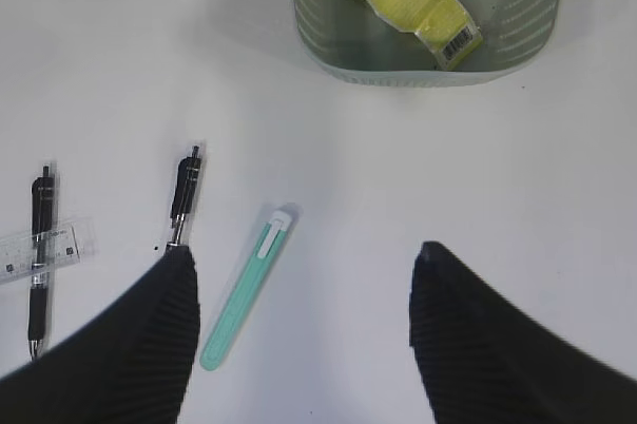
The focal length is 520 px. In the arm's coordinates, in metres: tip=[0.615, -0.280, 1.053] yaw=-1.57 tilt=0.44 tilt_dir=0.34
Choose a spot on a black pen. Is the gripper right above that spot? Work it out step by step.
Black pen: pixel (44, 184)
Going straight down, the gripper lands at: (348, 179)
Offset right in the image: about -0.235 m
Offset up in the image: about -0.004 m
Image right, in the arm's axes = (cos(yaw), sin(yaw)) = (cos(-1.57), sin(-1.57)) = (0.001, -1.000)
Image up, in the arm's axes = (-sin(yaw), cos(yaw)) = (1.000, 0.001)
Move = offset right * image right + offset up * image up = -0.235 * (0.001, -1.000) + (-0.004) * (1.000, 0.001) = (-0.004, 0.235) m
Target = tip + move = (0.615, -0.280) + (-0.004, 0.235) = (0.611, -0.045) m
Length of the move = sqrt((-0.004)^2 + 0.235^2) = 0.235 m
Lined up (within 0.02 m)? 0.235 >= 0.02, so no
